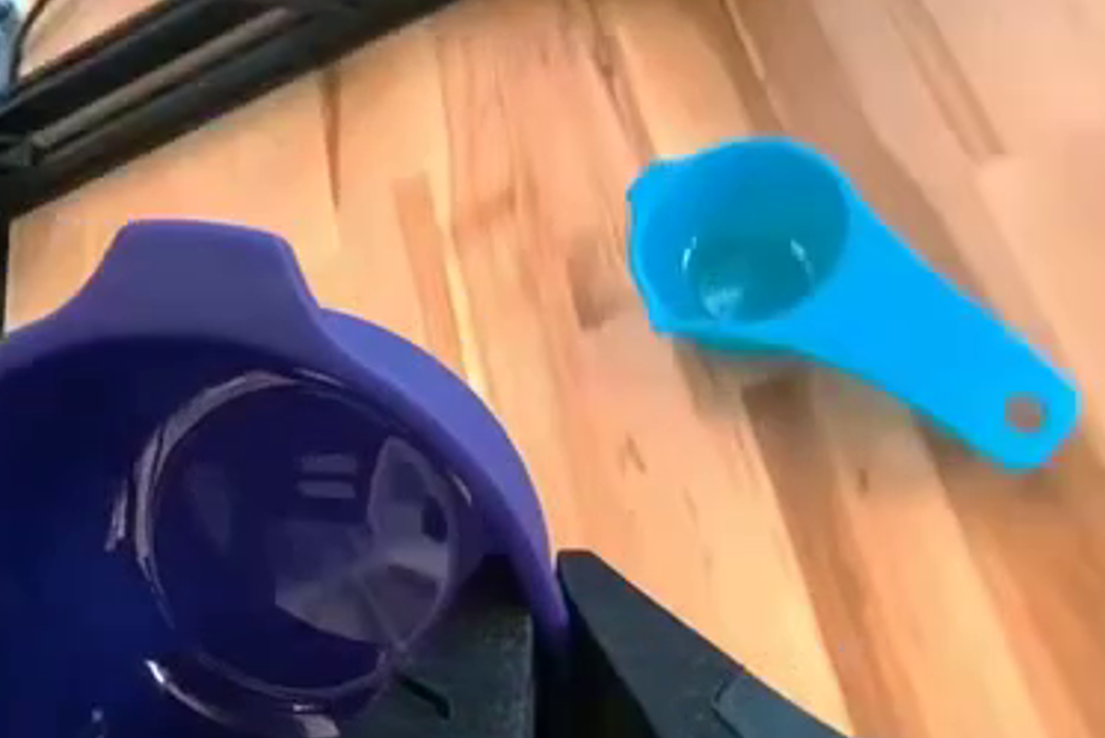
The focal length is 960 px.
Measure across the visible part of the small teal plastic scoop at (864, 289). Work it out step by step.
Physical span ≈ 12.7 cm
Edge pixels: (629, 198), (1046, 361)
Span in the image = √((1046 - 629)² + (361 - 198)²) = 448 px
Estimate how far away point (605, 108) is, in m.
0.368
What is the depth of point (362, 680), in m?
0.131
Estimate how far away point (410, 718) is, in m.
0.066
